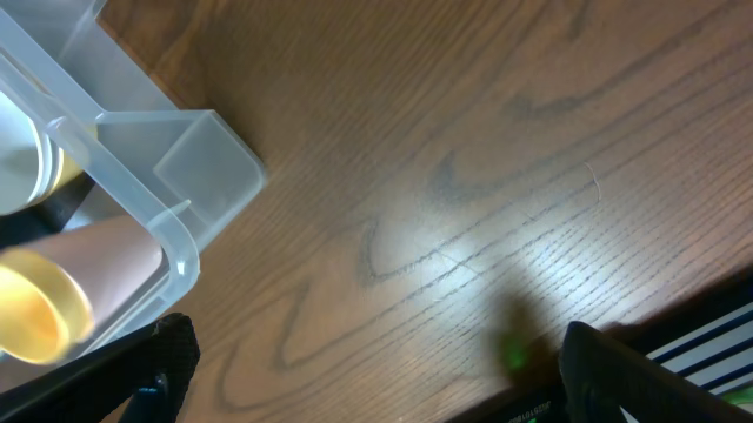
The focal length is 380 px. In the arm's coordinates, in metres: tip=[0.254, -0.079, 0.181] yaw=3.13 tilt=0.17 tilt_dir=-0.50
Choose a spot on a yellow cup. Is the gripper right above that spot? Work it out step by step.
Yellow cup: at (45, 307)
Going straight down, the gripper lands at: (414, 167)
Gap right in the picture ≈ -0.209 m
Gap up in the picture ≈ -0.066 m
Picture right, in the arm's axes = (cos(yaw), sin(yaw)) = (cos(3.13), sin(3.13)) = (-1.000, 0.012)
Picture up, in the arm's axes = (-sin(yaw), cos(yaw)) = (-0.012, -1.000)
Move = gap right · picture right + gap up · picture up = -0.209 · (-1.000, 0.012) + (-0.066) · (-0.012, -1.000) = (0.210, 0.063) m
New position = tip + move = (0.254, -0.079) + (0.210, 0.063) = (0.464, -0.016) m
Distance to move = √(0.210² + 0.063²) = 0.219 m
Lined up (within 0.02 m)? 0.219 ≥ 0.02, so no
